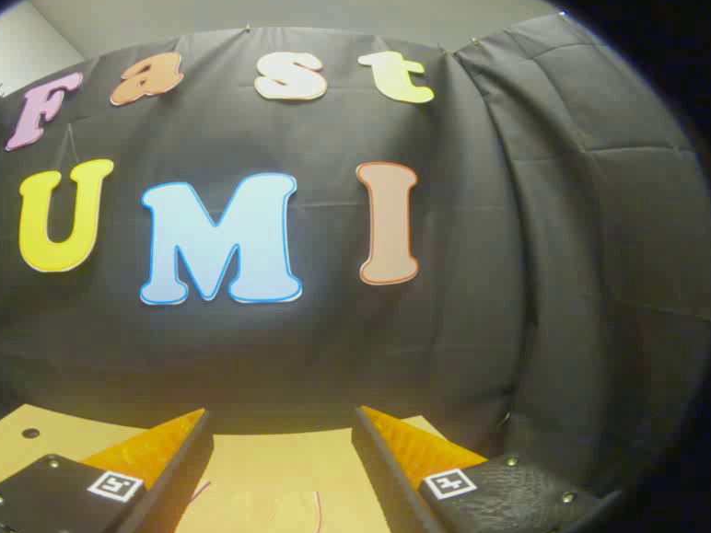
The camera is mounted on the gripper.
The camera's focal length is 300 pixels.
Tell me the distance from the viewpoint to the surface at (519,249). approx. 73.3 centimeters
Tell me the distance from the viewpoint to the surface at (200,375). approx. 57.9 centimeters
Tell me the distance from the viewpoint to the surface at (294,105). approx. 67.8 centimeters
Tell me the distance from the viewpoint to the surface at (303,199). approx. 66.8 centimeters
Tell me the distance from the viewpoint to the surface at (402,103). approx. 74.8 centimeters
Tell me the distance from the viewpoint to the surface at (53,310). approx. 46.7 centimeters
